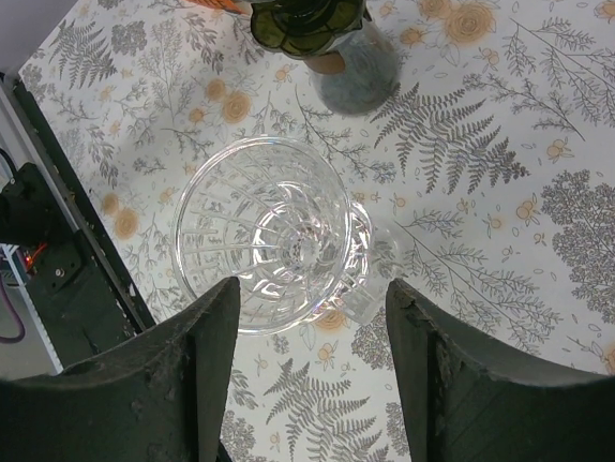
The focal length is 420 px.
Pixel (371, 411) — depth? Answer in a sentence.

The distance from the camera to pixel (371, 411) is 0.385 m.

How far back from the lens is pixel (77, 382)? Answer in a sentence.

The depth at pixel (77, 382) is 0.064 m.

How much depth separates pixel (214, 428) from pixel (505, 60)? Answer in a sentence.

Pixel (505, 60) is more remote from the camera than pixel (214, 428) by 0.278 m.

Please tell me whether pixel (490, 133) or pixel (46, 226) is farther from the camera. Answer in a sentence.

Measured from the camera, the farther of pixel (490, 133) and pixel (46, 226) is pixel (46, 226).

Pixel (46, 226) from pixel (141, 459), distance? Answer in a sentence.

Going straight from pixel (46, 226) to pixel (141, 459) covers 0.588 m.

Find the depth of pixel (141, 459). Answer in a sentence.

Pixel (141, 459) lies at roughly 0.067 m from the camera.

